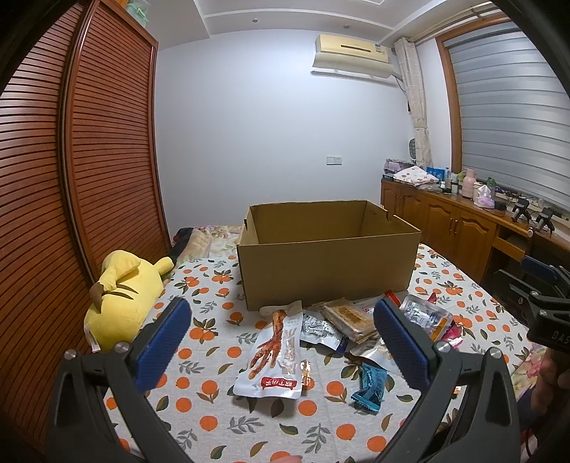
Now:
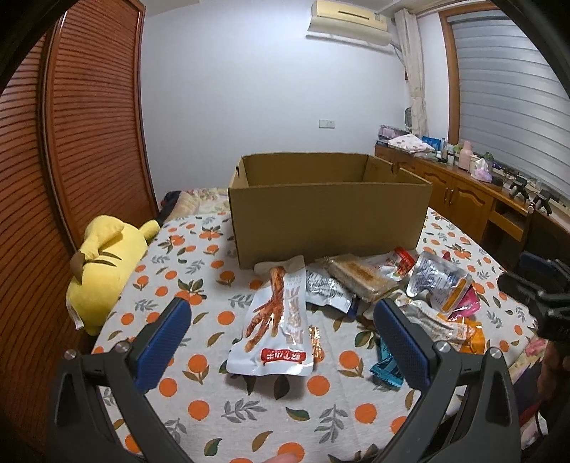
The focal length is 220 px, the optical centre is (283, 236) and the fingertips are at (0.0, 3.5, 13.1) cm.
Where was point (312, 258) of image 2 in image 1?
[310, 303]
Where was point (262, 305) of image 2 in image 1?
[264, 342]
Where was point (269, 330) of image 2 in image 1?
[269, 363]
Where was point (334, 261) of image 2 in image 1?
[327, 306]
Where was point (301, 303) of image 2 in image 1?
[296, 342]
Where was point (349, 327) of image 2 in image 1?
[337, 362]
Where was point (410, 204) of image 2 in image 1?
[401, 251]
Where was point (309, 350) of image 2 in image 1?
[300, 379]
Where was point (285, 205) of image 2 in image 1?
[286, 259]
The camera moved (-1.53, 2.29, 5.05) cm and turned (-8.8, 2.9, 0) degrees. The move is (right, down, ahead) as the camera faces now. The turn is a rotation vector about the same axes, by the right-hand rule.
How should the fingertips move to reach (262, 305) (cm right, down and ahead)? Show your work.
Match in image 1: (264, 342)
Lens distortion: small
With the camera's turn undone = (264, 342) rotated by (8.8, -2.9, 0) degrees = (254, 303)
Shift in x = 254 - 262 = -8 px, too small to triangulate
Depth by eye ~ 23.5 cm
Right of the camera ~ -2.3 cm
Down from the camera ~ 7.7 cm
From the fingertips = (right, down, depth) - fingertips = (-2.3, 7.7, 23.5) - (0.0, 3.5, 13.1) = (-2.3, 4.2, 10.4) cm
Is that point where the fingertips would close? no
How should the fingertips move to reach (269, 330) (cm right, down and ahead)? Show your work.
Match in image 1: (269, 363)
Lens distortion: too large to triangulate
Depth by eye ~ 19.4 cm
Right of the camera ~ -1.3 cm
Down from the camera ~ 8.9 cm
From the fingertips = (right, down, depth) - fingertips = (-1.3, 8.9, 19.4) - (0.0, 3.5, 13.1) = (-1.3, 5.4, 6.3) cm
Is that point where the fingertips would close? no
